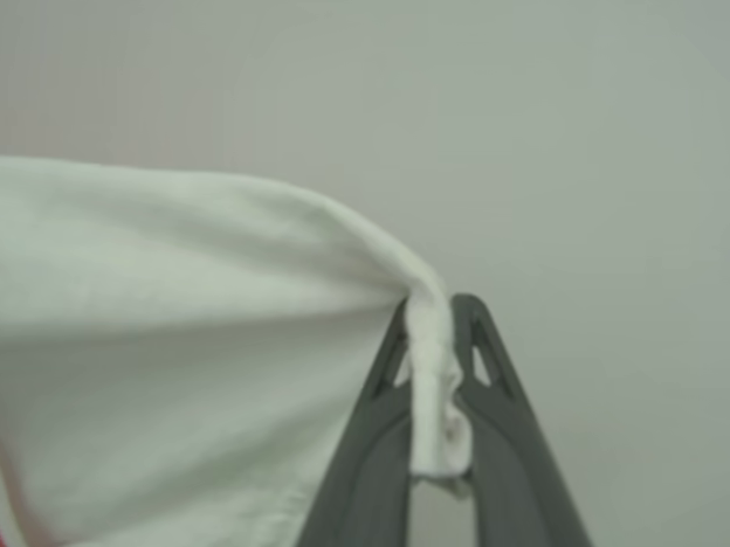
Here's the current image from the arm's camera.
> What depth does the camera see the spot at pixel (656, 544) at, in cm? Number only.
31.9
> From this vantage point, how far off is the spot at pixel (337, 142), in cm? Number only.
23.5
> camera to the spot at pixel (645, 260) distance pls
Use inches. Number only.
9.8
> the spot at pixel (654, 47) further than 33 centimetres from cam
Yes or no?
no
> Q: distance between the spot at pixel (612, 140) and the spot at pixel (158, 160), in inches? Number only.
7.4
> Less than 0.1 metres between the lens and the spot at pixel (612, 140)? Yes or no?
no
